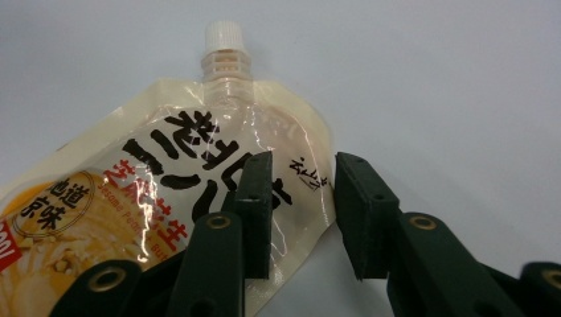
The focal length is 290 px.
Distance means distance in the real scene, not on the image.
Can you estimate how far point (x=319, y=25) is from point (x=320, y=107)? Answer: 56mm
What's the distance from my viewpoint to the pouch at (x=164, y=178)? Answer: 100mm
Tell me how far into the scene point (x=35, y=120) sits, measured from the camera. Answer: 127mm
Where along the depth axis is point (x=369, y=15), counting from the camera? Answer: 162mm
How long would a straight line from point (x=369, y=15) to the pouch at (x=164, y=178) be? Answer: 142mm
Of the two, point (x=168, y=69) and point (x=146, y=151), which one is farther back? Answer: Point (x=168, y=69)
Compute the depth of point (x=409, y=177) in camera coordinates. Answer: 117mm
